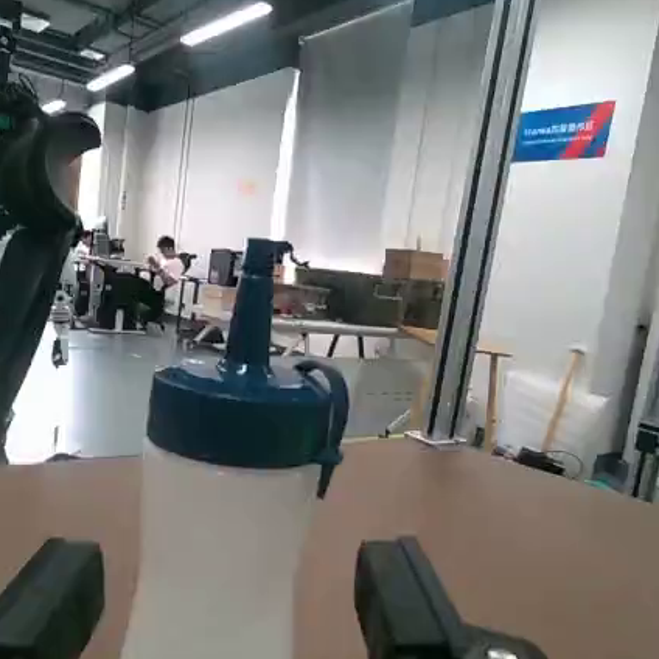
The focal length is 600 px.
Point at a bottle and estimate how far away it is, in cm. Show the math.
Pixel: (241, 453)
Endpoints: (144, 476), (315, 500)
Apparent size = √((315 - 144)² + (500 - 476)²) = 173 px
Actual size ≈ 4.8 cm
Depth = focal length × actual size / apparent size = 600 × 4.8 / 173 = 16.6 cm
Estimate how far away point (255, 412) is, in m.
0.15
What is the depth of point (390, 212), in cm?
503.2
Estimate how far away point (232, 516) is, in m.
0.16
